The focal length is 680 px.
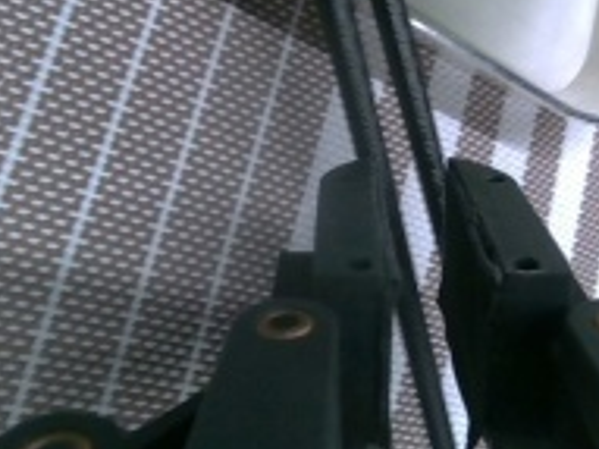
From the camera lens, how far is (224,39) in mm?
122

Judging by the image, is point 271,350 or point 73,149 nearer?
point 271,350

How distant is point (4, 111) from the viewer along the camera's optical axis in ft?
0.346

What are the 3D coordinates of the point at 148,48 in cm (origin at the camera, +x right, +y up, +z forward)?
(-2.5, 3.0, 11.6)

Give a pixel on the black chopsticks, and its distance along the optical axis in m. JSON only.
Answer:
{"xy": [359, 95], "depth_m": 0.094}

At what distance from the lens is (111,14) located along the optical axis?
11.2 cm

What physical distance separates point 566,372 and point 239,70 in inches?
3.12

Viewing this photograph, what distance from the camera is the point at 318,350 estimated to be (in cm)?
6.6

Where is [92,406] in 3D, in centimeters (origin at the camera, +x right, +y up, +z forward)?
(-3.3, -2.9, 11.3)

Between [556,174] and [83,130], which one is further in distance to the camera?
[556,174]

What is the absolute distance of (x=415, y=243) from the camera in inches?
5.39

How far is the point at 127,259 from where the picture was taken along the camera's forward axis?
0.378ft

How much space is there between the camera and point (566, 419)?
74mm

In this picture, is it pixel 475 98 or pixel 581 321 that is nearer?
pixel 581 321

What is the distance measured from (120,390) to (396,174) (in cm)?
6.5

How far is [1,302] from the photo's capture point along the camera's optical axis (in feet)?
0.348

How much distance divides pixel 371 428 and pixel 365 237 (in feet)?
0.070

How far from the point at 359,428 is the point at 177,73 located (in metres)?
0.070
